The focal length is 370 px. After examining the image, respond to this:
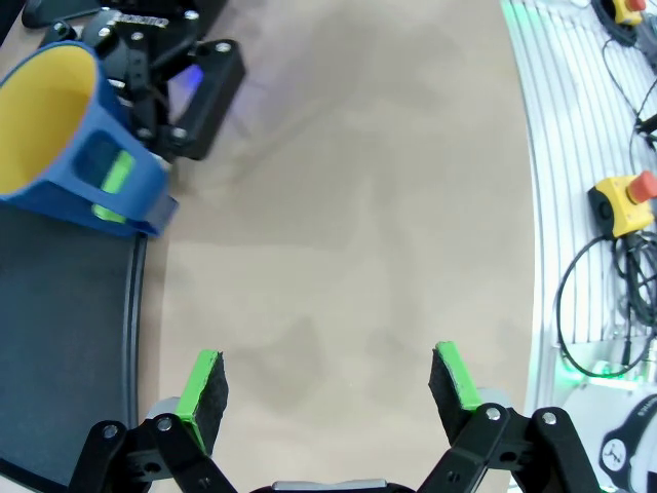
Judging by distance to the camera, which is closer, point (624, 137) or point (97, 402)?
point (97, 402)

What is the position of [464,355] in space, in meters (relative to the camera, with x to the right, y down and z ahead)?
(0.105, 0.078, 0.264)

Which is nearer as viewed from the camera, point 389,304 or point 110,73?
point 110,73

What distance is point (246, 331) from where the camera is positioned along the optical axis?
255mm

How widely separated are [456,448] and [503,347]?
221mm

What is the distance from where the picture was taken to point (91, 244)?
252 mm

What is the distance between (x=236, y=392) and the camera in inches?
9.78

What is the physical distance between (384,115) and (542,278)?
306 mm

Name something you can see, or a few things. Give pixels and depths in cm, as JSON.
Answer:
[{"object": "mug", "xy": [72, 144], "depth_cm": 10.7}, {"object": "brown table", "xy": [349, 236], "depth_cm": 27.0}]

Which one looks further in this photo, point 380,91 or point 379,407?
point 380,91

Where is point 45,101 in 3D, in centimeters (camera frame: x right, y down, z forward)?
(-14.3, -7.7, 13.8)

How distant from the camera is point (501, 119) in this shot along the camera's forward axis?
29.5 cm

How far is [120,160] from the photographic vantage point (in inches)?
5.28

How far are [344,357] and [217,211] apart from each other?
0.141 metres

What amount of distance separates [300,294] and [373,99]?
0.168 meters

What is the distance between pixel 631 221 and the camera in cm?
37.5

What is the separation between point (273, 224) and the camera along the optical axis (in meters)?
0.267

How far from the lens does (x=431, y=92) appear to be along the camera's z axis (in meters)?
0.293
